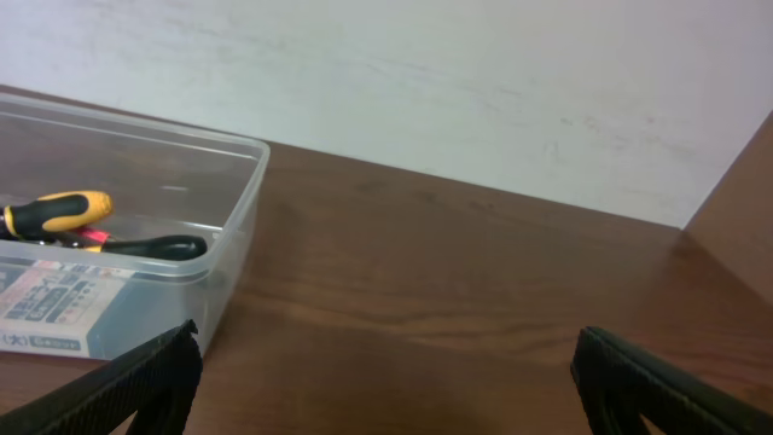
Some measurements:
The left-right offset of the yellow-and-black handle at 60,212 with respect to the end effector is 25 cm left.
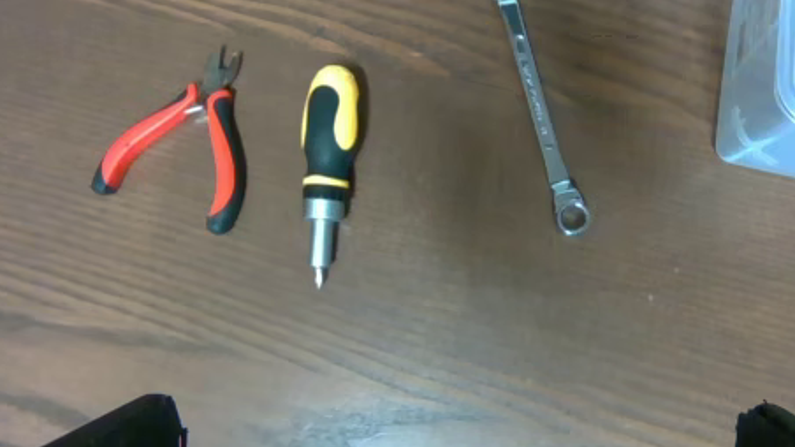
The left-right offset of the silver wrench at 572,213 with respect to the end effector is 6 cm right.
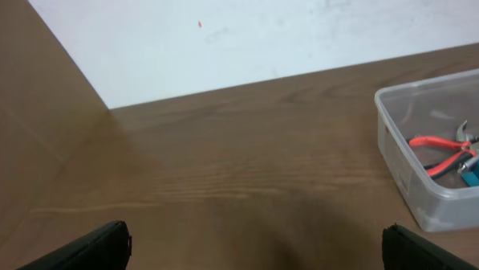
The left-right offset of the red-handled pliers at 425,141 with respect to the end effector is 25 cm right.
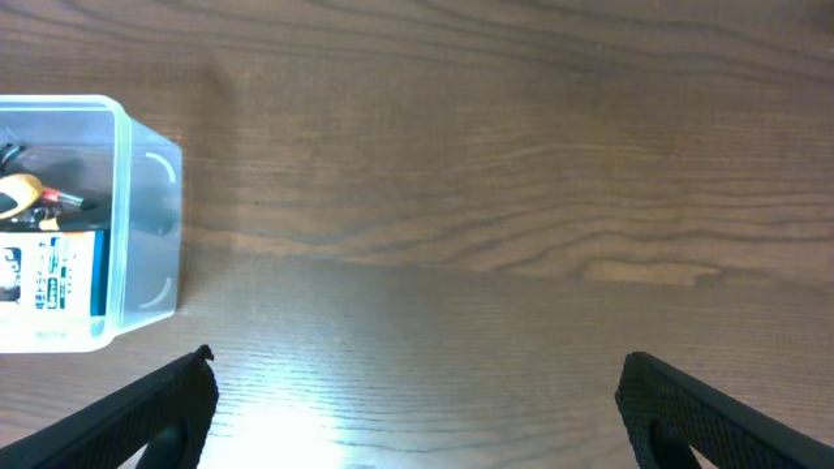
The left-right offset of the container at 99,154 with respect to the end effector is 30 cm left.
